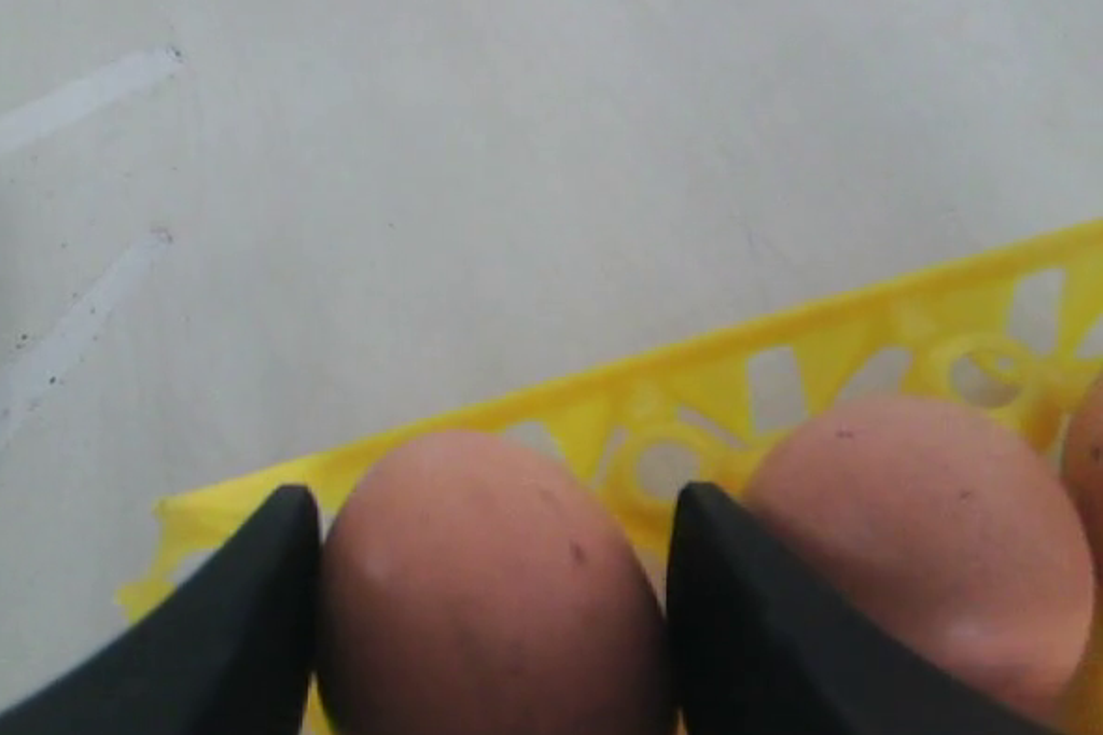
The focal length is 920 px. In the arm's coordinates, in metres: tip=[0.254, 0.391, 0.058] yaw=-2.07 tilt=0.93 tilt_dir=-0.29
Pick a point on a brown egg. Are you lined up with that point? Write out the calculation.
Brown egg: at (495, 646)
Spot straight below the gripper: (498, 548)
Error right in the image ≈ 0.006 m
Error up in the image ≈ -0.016 m
Image right, in the arm's axes = (cos(yaw), sin(yaw)) = (cos(-2.07), sin(-2.07)) = (-0.479, -0.878)
Image up, in the arm's axes = (-sin(yaw), cos(yaw)) = (0.878, -0.479)
Move = error right · image right + error up · image up = 0.006 · (-0.479, -0.878) + (-0.016) · (0.878, -0.479) = (-0.017, 0.002) m
Target = tip + move = (0.254, 0.391) + (-0.017, 0.002) = (0.237, 0.393) m
Length of the move = √((-0.017)² + 0.002²) = 0.017 m
Lined up (within 0.02 m)? 0.017 < 0.02, so yes
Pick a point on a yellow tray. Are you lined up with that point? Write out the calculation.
Yellow tray: at (695, 398)
Spot straight below the gripper: (498, 548)
Error right in the image ≈ 0.025 m
Error up in the image ≈ 0.048 m
Image right, in the arm's axes = (cos(yaw), sin(yaw)) = (cos(-2.07), sin(-2.07)) = (-0.479, -0.878)
Image up, in the arm's axes = (-sin(yaw), cos(yaw)) = (0.878, -0.479)
Move = error right · image right + error up · image up = 0.025 · (-0.479, -0.878) + 0.048 · (0.878, -0.479) = (0.030, -0.045) m
Target = tip + move = (0.254, 0.391) + (0.030, -0.045) = (0.284, 0.346) m
Length of the move = √(0.030² + (-0.045)²) = 0.054 m
Lined up (within 0.02 m)? 0.054 ≥ 0.02, so no
